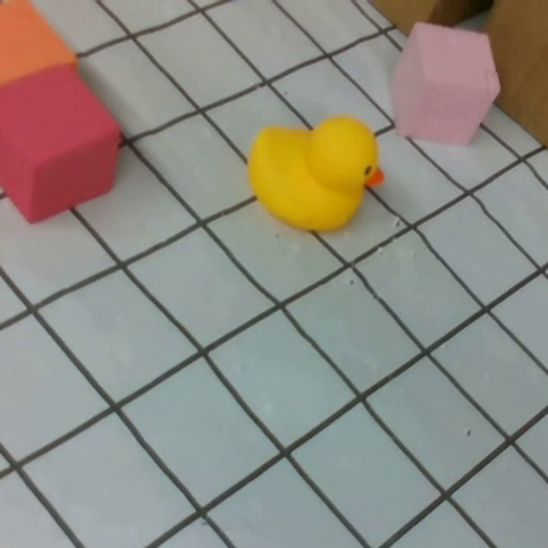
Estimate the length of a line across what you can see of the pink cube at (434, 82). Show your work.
Real size ≈ 4.9 cm
Opposite edges: (394, 76), (498, 93)
Size in the image = √((498 - 394)² + (93 - 76)²) = 105 px
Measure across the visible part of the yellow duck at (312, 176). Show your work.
Real size ≈ 5.1 cm
Opposite edges: (252, 186), (377, 166)
Size in the image = √((377 - 252)² + (186 - 166)²) = 127 px
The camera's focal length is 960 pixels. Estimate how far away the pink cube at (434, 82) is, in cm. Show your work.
Distance = focal length · real size / size in the image = 960 · 4.9 / 105 = 44.8 cm
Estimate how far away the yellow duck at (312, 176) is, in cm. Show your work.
Distance = focal length · real size / size in the image = 960 · 5.1 / 127 = 38.6 cm
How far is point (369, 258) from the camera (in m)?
0.398
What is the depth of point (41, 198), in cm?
35.2
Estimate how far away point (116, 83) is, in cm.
40.8
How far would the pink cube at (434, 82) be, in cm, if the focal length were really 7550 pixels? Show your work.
Distance = focal length · real size / size in the image = 7550 · 4.9 / 105 = 352.3 cm
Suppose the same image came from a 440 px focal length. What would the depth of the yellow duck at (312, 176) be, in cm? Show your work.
Distance = focal length · real size / size in the image = 440 · 5.1 / 127 = 17.7 cm
